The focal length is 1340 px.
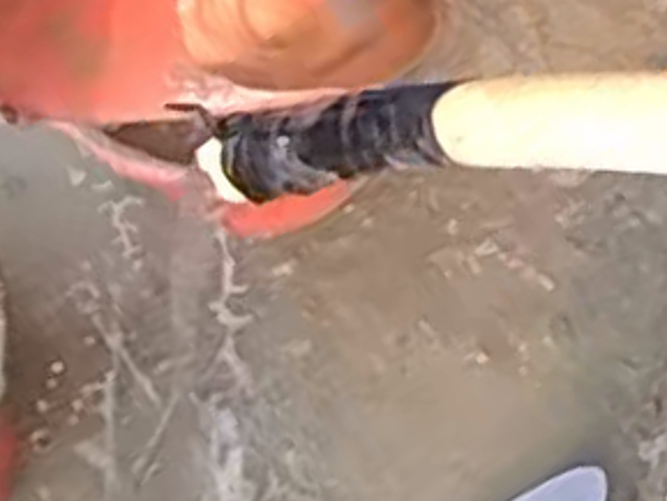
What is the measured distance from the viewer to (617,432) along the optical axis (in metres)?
0.816

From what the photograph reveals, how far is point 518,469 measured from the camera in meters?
0.822

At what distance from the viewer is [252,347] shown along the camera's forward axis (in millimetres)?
876

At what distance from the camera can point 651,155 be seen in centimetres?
25.1

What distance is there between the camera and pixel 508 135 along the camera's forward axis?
10.83 inches

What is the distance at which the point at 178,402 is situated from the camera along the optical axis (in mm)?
860

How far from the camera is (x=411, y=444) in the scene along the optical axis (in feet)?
2.753

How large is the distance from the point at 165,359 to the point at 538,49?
336 mm

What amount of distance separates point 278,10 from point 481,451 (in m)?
0.466

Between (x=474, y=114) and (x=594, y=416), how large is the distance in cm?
57.5

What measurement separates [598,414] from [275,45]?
0.462 m

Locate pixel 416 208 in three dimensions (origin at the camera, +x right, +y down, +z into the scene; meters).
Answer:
(0.058, -0.029, 0.917)

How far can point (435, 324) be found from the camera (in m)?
0.876

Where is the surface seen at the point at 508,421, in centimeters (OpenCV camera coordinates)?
(11.0, 10.6, 83.9)

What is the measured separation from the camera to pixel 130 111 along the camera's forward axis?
0.726 meters

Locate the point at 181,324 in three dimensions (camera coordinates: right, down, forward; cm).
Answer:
(-9.6, 4.7, 88.1)
